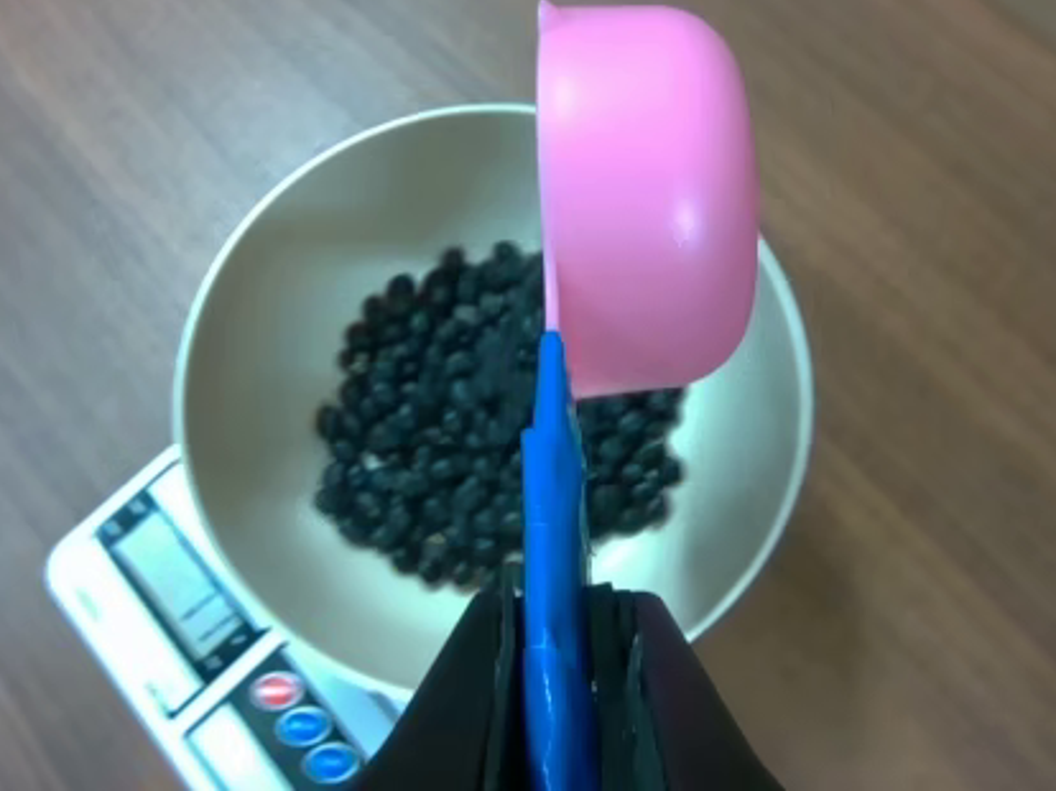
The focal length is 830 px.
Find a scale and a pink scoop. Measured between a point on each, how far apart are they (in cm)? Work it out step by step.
Scale: at (256, 723), depth: about 26.1 cm
Pink scoop: at (646, 167), depth: about 12.3 cm
Difference in the image plane: about 18.6 cm
Depth difference = 26.1 - 12.3 = 13.8 cm
Distance = sqrt(difference in the image plane^2 + depth difference^2) = sqrt(18.6^2 + 13.8^2) = 23.2 cm
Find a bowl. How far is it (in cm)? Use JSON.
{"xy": [419, 190], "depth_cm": 26.7}
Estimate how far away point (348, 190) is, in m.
0.252
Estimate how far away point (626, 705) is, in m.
0.072
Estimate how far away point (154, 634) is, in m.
0.270
